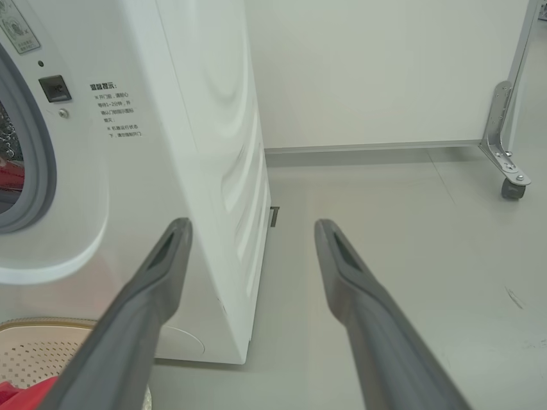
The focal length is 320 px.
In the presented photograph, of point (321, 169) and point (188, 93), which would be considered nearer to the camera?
point (188, 93)

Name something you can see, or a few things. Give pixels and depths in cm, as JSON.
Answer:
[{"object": "castor wheel", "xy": [510, 190], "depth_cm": 79.8}]

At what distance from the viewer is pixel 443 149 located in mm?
1028

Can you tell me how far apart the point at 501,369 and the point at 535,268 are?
25.0 centimetres

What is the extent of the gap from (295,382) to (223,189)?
336 millimetres

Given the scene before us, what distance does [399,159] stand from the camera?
3.325 feet

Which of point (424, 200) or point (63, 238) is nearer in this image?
point (63, 238)

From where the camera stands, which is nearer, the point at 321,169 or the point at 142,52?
the point at 142,52

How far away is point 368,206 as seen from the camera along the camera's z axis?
0.85 m

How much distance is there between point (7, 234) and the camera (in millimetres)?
367

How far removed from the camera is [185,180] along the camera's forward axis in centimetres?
29.2

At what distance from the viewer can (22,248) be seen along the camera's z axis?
382 millimetres

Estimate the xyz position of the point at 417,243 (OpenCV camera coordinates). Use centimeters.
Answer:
(31.2, 8.5, 72.6)

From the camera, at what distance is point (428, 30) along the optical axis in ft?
2.48

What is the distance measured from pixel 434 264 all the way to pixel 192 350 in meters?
0.51

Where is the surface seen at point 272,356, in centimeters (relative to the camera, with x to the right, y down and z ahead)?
(-0.5, 26.3, 53.5)

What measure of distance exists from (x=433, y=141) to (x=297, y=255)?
514mm

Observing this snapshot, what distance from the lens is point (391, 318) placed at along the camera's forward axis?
0.243 feet
